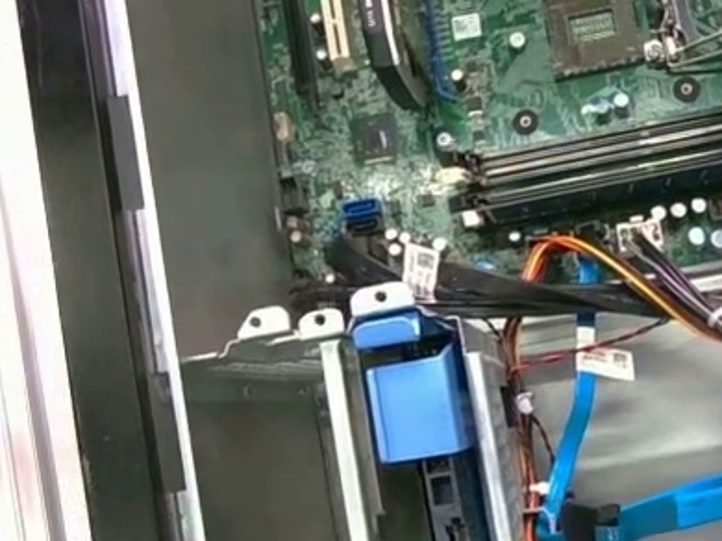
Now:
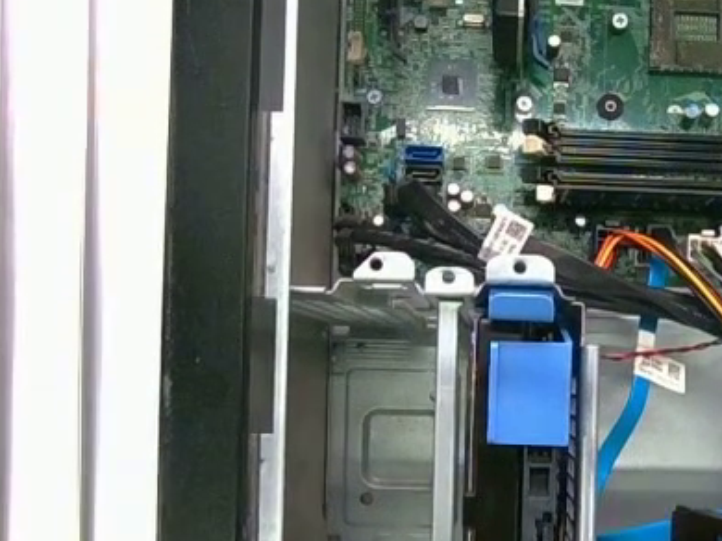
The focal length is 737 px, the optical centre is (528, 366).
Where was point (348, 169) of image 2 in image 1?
[295, 238]
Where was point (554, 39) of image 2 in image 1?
[456, 74]
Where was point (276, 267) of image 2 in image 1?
[163, 344]
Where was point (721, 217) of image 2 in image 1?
[651, 200]
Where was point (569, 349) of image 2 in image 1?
[442, 361]
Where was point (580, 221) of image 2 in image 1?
[514, 236]
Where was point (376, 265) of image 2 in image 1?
[256, 323]
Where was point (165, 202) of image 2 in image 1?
[58, 309]
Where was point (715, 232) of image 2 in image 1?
[644, 216]
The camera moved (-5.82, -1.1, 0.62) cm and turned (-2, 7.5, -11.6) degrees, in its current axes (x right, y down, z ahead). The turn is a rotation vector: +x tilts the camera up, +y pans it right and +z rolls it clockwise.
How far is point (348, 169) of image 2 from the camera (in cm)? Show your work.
In image 1: (295, 238)
Lens distortion: small
Without the rotation = (295, 238) rotated by (2, -7.5, 11.6) degrees = (218, 147)
Shift in x = 218 − 348 = -130 px
Pixels from centre = 218 − 528 = -310 px
Depth = (focal length × move right − pixels from centre × move ahead) ÷ shift = (737 × (-5.82) − (-310) × 0.62) ÷ (-130) = (-4289.34 − (-192.2)) ÷ (-130) = -4097.14 ÷ (-130) = 31.5 cm
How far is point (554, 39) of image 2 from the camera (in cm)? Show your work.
In image 1: (456, 74)
Lens distortion: small
Without the rotation = (456, 74) rotated by (2, -7.5, 11.6) degrees = (421, 20)
Shift in x = 421 − 554 = -133 px
Pixels from centre = 421 − 528 = -107 px
Depth = (focal length × move right − pixels from centre × move ahead) ÷ shift = (737 × (-5.82) − (-107) × 0.62) ÷ (-133) = (-4289.34 − (-66.34)) ÷ (-133) = -4223 ÷ (-133) = 31.8 cm
